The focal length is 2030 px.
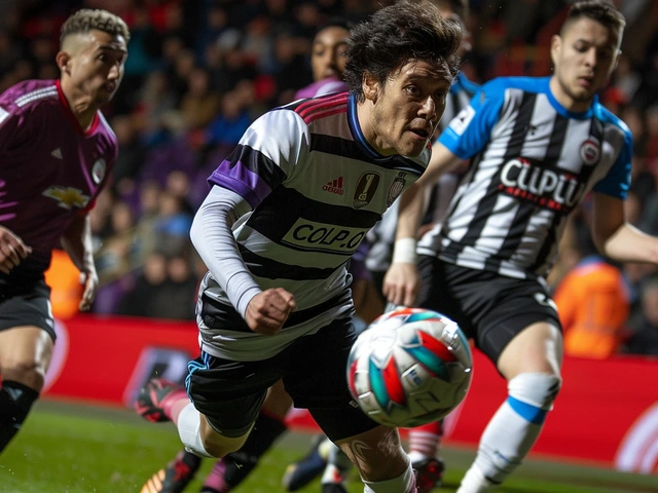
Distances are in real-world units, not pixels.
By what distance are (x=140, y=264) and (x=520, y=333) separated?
16739 mm

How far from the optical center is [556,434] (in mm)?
16594

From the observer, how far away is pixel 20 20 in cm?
3416

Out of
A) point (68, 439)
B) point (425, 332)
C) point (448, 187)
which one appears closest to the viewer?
point (425, 332)

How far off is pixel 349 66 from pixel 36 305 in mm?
3075

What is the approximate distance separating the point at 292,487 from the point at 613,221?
2.92 metres

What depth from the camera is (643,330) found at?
18344 mm

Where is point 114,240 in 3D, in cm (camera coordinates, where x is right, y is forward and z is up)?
(-279, 2634, 7)

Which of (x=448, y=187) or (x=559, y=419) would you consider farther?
(x=559, y=419)

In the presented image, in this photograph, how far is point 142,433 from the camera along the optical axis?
1706 centimetres

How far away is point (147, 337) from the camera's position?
1970 cm

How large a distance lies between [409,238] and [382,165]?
6.65 feet

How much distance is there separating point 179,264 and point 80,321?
2.14 meters

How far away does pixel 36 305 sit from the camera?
995cm

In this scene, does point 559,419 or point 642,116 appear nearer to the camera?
point 559,419

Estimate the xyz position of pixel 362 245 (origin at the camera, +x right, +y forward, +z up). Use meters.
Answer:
(0.20, 12.01, 0.00)

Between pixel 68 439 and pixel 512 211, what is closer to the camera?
pixel 512 211

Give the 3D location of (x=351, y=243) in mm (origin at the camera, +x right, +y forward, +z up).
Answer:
(83, 7645, 10)

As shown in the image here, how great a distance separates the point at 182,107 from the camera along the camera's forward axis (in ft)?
94.3

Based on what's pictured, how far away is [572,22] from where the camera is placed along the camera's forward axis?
996cm

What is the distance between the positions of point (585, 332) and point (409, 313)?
39.0 feet

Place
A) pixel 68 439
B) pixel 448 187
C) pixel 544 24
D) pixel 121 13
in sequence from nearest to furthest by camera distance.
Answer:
pixel 448 187, pixel 68 439, pixel 544 24, pixel 121 13

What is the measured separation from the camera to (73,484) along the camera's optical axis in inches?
460
